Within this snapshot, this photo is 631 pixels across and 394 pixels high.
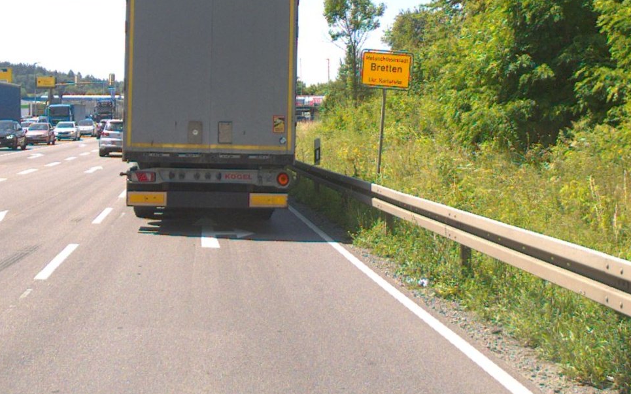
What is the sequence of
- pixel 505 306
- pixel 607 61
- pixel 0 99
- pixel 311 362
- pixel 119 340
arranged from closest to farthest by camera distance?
pixel 311 362 < pixel 119 340 < pixel 505 306 < pixel 607 61 < pixel 0 99

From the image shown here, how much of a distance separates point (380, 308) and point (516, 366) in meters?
2.33

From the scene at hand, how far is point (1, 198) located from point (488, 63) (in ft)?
34.1

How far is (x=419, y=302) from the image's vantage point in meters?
9.78

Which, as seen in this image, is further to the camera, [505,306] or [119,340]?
[505,306]

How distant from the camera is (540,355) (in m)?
7.68

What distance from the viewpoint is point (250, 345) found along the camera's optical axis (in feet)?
25.4

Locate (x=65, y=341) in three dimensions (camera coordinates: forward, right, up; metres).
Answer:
(7.57, -1.80, -0.99)

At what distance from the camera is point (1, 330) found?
25.9ft

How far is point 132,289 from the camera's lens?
33.1 feet

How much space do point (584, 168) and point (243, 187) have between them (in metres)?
5.40

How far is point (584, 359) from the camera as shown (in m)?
6.90

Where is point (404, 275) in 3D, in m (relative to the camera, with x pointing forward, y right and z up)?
(11.35, 0.94, -0.79)

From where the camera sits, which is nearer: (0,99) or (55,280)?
(55,280)

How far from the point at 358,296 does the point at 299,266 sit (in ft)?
7.57

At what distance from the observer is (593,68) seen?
19804mm

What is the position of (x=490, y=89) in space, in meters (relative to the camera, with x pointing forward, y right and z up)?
(21.79, 3.58, 2.10)

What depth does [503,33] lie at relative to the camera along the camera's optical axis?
69.6 ft

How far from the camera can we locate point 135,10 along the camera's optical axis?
14794mm

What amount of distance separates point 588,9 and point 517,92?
202 cm

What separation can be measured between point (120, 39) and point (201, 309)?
6.76m

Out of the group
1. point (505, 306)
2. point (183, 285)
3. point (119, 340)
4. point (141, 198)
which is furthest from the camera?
point (141, 198)

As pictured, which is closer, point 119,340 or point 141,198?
point 119,340
